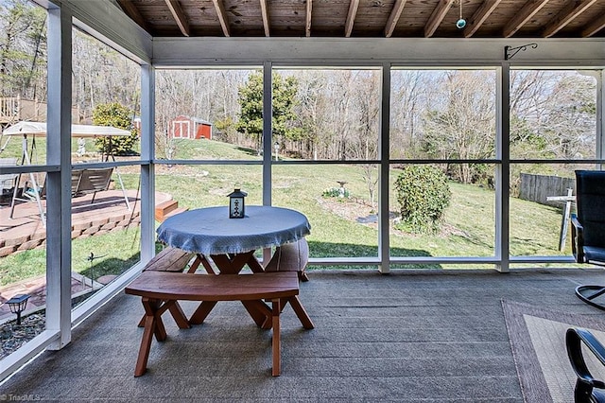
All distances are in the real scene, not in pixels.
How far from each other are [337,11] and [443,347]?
3.33 metres

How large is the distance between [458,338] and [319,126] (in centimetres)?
261

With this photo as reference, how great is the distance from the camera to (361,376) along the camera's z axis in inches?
81.0

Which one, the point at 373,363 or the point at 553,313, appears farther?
the point at 553,313

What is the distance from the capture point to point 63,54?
2.37 m

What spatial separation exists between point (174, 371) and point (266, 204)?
84.1 inches

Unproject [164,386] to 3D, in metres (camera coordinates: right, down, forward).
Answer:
(-0.79, 1.06, 1.96)

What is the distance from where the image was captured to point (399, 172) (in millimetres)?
4047

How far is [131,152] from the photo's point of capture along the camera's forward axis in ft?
12.1

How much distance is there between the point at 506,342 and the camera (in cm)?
243

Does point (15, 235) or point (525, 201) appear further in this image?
point (525, 201)

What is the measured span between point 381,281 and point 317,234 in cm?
95

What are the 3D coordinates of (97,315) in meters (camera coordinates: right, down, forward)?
(-1.71, 0.95, 2.86)

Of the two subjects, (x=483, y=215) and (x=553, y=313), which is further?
(x=483, y=215)

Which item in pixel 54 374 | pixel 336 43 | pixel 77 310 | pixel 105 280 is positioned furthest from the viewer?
pixel 336 43

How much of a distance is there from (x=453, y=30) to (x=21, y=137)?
164 inches

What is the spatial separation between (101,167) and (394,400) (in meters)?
2.92

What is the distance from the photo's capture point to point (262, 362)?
220 cm

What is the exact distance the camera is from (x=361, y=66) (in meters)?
3.90

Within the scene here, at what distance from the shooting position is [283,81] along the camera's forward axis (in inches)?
157

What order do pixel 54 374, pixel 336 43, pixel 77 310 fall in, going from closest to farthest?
1. pixel 54 374
2. pixel 77 310
3. pixel 336 43

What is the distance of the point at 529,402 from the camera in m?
1.84

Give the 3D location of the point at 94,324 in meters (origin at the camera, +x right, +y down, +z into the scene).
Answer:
(-1.65, 0.97, 2.71)
